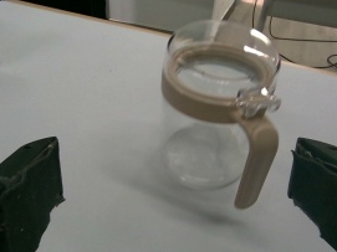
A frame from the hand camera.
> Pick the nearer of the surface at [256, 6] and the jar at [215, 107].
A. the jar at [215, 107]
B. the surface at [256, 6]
A.
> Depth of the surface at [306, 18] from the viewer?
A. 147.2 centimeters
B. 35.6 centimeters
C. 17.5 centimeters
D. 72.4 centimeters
A.
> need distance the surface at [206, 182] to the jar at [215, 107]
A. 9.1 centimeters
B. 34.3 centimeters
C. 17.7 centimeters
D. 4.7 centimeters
A.
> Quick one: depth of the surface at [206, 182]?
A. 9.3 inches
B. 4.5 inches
A.
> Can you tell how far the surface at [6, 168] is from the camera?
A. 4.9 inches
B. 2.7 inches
B.
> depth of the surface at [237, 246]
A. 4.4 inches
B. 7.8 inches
B.
